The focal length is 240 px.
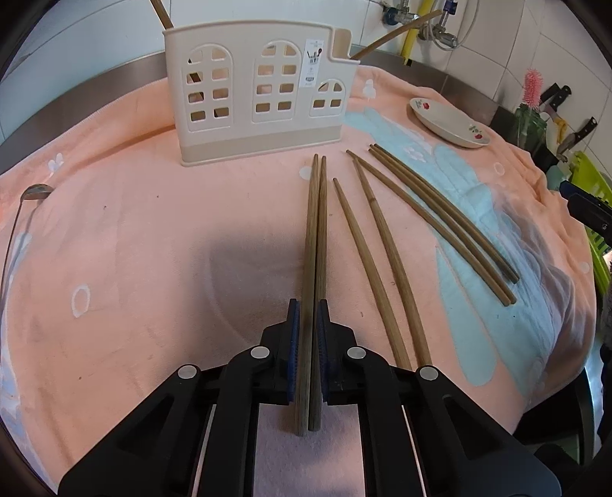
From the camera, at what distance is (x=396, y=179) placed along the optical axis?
23.7 cm

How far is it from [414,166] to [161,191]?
0.285 metres

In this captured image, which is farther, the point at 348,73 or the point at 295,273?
the point at 348,73

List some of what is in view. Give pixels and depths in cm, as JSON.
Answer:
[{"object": "peach towel", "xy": [134, 244], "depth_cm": 14.6}, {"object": "cream utensil holder", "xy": [252, 95], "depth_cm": 17.5}]

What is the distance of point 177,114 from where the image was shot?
163mm

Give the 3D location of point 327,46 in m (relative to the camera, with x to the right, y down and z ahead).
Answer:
(0.018, -0.184, 0.157)

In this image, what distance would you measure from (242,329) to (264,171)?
14.8cm

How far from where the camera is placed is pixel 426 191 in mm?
231

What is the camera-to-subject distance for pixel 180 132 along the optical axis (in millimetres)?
179

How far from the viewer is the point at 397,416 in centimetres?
4.8

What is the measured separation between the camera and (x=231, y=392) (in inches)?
2.28

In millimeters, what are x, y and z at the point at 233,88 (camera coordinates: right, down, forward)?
(-65, -137, 163)

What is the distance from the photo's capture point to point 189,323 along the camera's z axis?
123mm

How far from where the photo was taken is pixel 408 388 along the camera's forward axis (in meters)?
0.064

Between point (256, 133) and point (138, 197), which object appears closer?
point (138, 197)

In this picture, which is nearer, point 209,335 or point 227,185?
point 209,335

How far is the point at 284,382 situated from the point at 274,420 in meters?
0.057

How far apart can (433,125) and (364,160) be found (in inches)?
8.30
